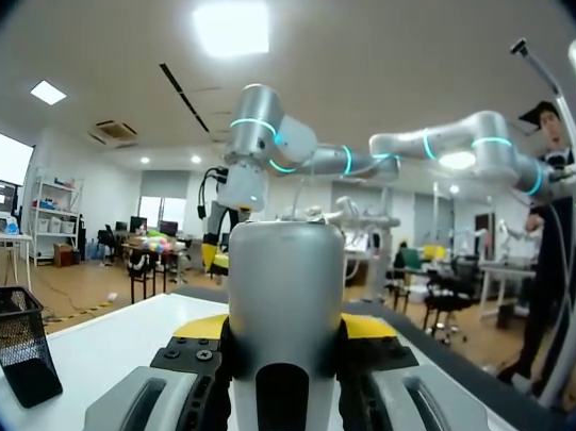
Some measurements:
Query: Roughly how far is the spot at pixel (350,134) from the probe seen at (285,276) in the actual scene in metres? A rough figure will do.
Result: Approx. 3.6 meters
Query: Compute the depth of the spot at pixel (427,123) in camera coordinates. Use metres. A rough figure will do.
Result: Approx. 2.5 meters
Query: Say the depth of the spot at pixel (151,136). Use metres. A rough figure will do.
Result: Approx. 3.5 meters
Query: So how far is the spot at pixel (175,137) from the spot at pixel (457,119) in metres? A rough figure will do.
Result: Approx. 4.6 meters
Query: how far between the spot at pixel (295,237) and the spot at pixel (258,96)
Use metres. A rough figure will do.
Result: Approx. 0.4 meters
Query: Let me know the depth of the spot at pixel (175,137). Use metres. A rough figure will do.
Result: Approx. 3.6 meters
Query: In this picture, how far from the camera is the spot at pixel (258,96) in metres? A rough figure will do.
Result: Approx. 0.4 meters
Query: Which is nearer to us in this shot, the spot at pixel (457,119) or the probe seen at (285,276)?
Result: The probe seen at (285,276)
